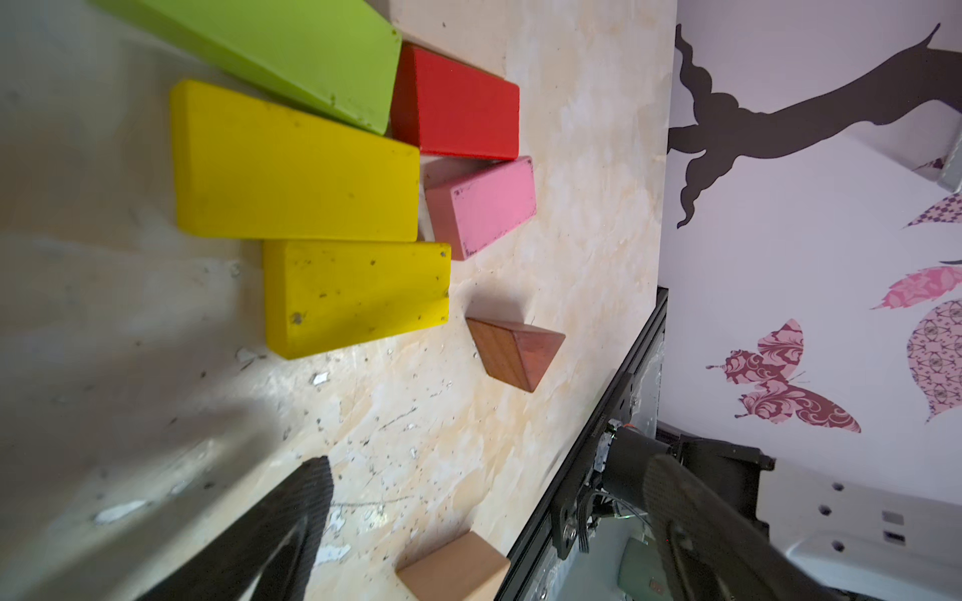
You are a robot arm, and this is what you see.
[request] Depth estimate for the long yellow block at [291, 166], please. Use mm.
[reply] 82 mm
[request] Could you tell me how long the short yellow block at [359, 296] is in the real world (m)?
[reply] 0.060 m
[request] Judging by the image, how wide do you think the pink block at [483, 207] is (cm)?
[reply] 2.9 cm
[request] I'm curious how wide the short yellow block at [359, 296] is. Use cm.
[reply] 2.9 cm
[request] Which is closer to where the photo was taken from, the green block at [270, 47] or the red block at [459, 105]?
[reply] the green block
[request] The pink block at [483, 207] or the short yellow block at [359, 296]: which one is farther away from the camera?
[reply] the pink block
